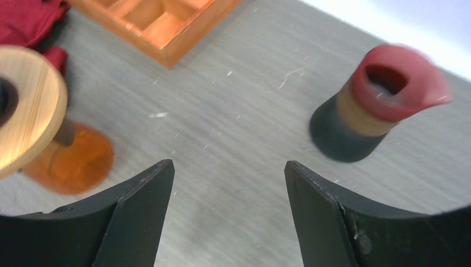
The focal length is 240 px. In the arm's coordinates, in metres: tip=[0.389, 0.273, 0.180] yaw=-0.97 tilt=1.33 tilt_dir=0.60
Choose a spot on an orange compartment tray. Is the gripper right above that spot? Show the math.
Orange compartment tray: pixel (164, 26)
Spot straight below the gripper: (226, 208)
Gap right in the image ≈ -0.108 m
Gap up in the image ≈ 0.291 m
Image right, in the arm's axes = (cos(yaw), sin(yaw)) = (cos(-0.97), sin(-0.97)) = (0.565, -0.825)
Image up, in the arm's axes = (-sin(yaw), cos(yaw)) = (0.825, 0.565)
Move = gap right × image right + gap up × image up = -0.108 × (0.565, -0.825) + 0.291 × (0.825, 0.565) = (0.179, 0.254) m
Target = tip + move = (0.389, 0.273) + (0.179, 0.254) = (0.568, 0.527) m
Length of the move = √(0.179² + 0.254²) = 0.311 m
Lined up (within 0.02 m)? 0.311 ≥ 0.02, so no
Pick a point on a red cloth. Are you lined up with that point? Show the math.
Red cloth: pixel (30, 16)
Spot straight below the gripper: (226, 208)
Gap right in the image ≈ -0.298 m
Gap up in the image ≈ 0.268 m
Image right, in the arm's axes = (cos(yaw), sin(yaw)) = (cos(-0.97), sin(-0.97)) = (0.565, -0.825)
Image up, in the arm's axes = (-sin(yaw), cos(yaw)) = (0.825, 0.565)
Move = gap right × image right + gap up × image up = -0.298 × (0.565, -0.825) + 0.268 × (0.825, 0.565) = (0.053, 0.397) m
Target = tip + move = (0.389, 0.273) + (0.053, 0.397) = (0.442, 0.670) m
Length of the move = √(0.053² + 0.397²) = 0.401 m
Lined up (within 0.02 m)? 0.401 ≥ 0.02, so no
